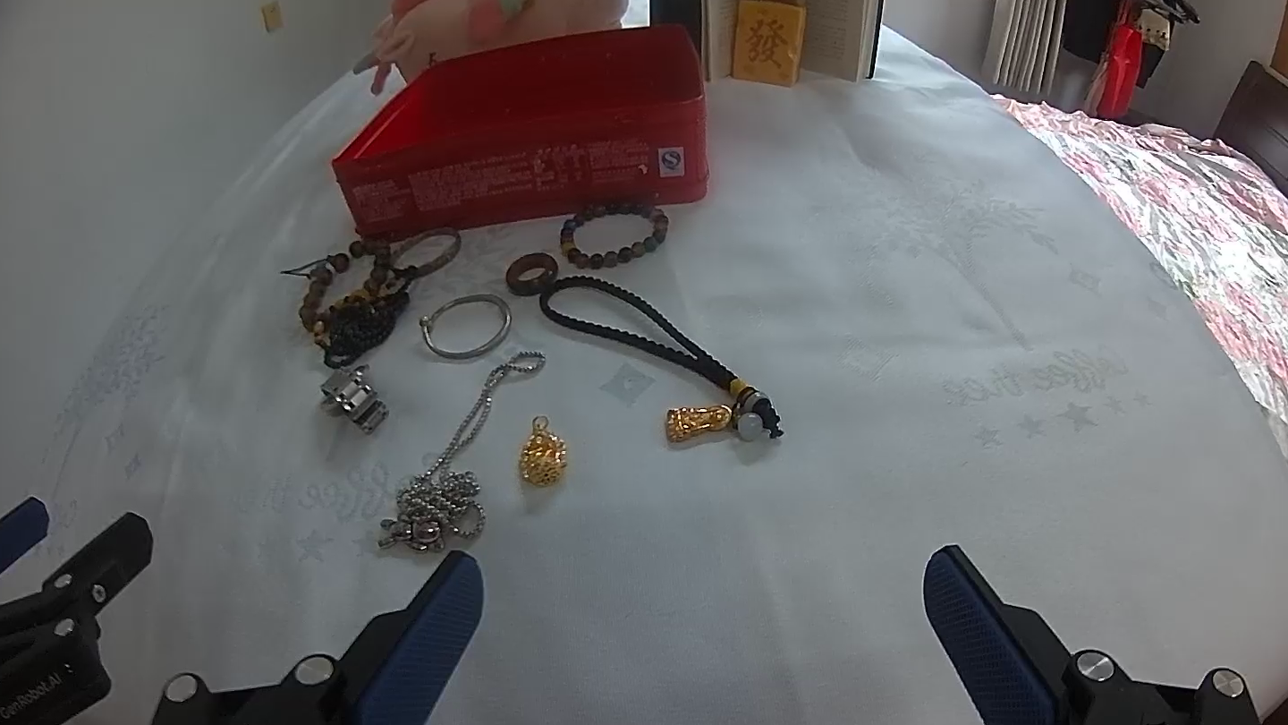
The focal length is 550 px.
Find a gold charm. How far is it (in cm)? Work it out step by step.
Location: (541, 457)
Edges: (533, 485), (552, 433)
Apparent size = sqrt((552 - 533)**2 + (485 - 433)**2) = 55 px
True size ~ 2.2 cm
Depth = focal length * true size / apparent size = 550 * 2.2 / 55 = 22.0 cm
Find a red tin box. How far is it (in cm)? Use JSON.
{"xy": [551, 126], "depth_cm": 27.8}
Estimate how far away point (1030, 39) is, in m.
1.527
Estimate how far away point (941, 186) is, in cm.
34.3
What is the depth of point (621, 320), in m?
0.259
